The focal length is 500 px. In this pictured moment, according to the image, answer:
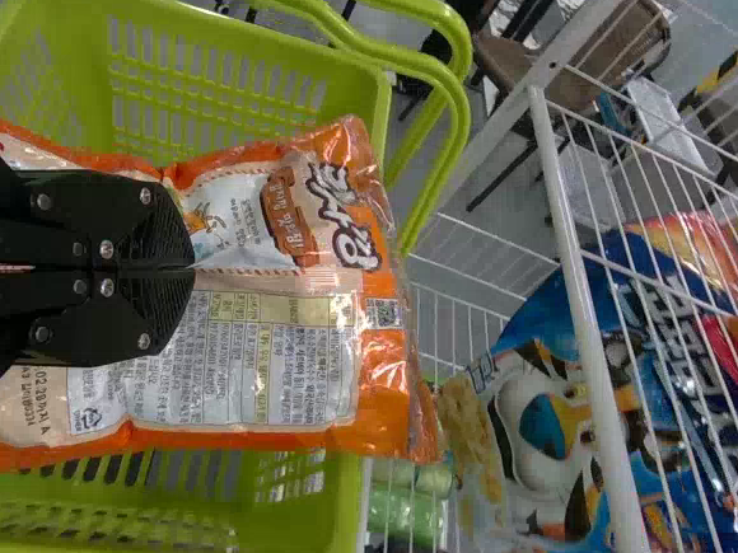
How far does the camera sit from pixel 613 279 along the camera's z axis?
0.417 meters

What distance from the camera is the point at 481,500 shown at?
454 mm

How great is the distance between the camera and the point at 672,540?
34.6cm

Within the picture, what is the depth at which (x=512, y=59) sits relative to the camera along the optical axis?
174.8 centimetres

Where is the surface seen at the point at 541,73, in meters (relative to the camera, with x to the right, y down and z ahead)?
(0.138, -0.164, 0.398)

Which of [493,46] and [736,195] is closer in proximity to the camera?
[736,195]

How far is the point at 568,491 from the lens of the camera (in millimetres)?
398

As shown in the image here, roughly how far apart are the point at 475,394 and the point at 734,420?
204mm

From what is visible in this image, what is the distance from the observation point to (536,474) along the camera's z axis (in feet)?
1.372

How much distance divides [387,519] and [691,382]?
17.41 inches

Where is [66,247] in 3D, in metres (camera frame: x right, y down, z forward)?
(-0.071, -0.007, 0.115)

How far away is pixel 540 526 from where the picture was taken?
0.407 meters

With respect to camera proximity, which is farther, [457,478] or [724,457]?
[457,478]

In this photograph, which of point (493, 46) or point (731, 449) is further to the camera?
point (493, 46)

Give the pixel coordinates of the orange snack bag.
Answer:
[284,343]

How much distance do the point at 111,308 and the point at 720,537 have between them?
15.40 inches

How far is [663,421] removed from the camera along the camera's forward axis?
374 millimetres

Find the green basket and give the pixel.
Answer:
[330,528]

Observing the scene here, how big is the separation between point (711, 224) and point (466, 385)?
0.264m
